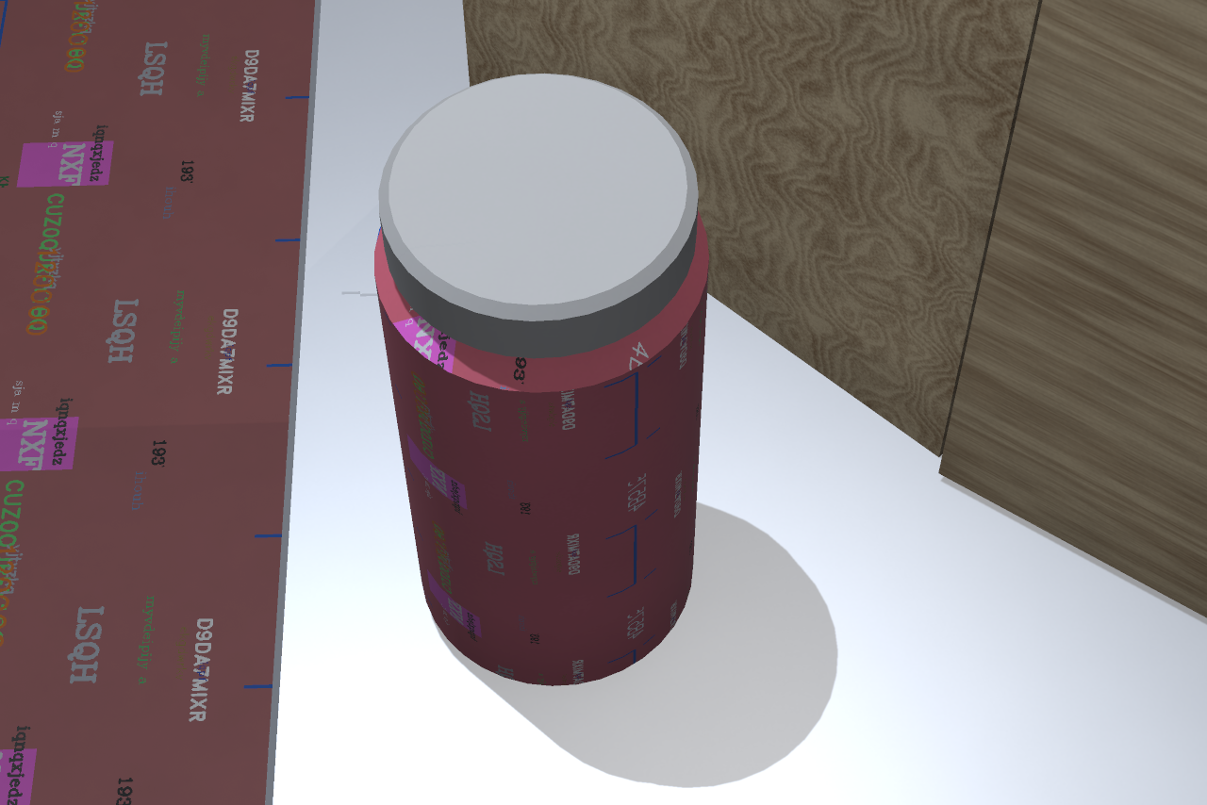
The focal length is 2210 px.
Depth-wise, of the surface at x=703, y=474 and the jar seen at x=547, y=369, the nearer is the jar seen at x=547, y=369.
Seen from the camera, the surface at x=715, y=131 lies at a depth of 0.50m.
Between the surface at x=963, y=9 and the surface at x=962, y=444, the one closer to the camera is the surface at x=963, y=9.
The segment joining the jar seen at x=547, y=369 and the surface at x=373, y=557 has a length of 0.14m.
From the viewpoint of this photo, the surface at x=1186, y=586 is 0.49m away.
